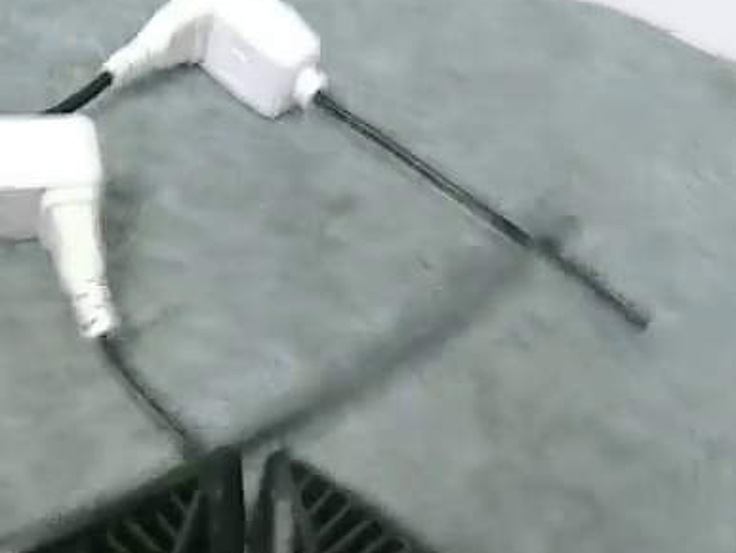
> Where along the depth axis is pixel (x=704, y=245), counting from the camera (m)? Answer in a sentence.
It's roughly 0.329 m from the lens.
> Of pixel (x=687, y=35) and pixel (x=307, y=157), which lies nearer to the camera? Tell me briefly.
Pixel (x=307, y=157), by the look of it.
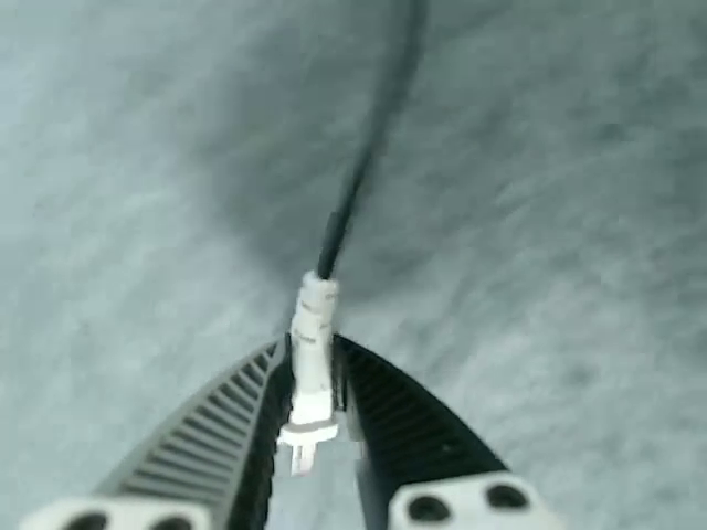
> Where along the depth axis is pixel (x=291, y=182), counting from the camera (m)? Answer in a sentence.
It's roughly 0.128 m from the lens.
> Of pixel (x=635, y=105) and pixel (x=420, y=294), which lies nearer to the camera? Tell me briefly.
Pixel (x=635, y=105), by the look of it.
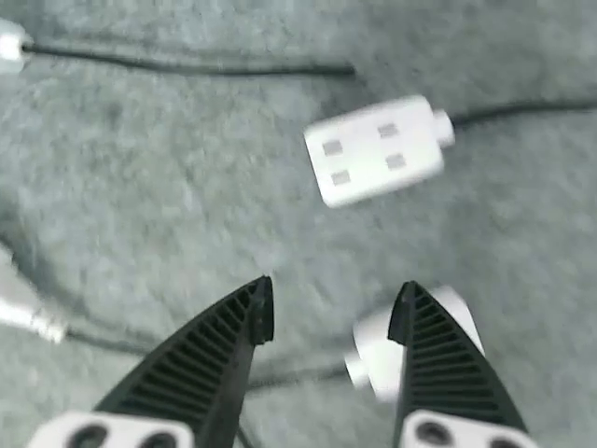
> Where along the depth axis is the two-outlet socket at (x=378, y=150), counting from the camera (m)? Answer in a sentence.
It's roughly 0.171 m from the lens.
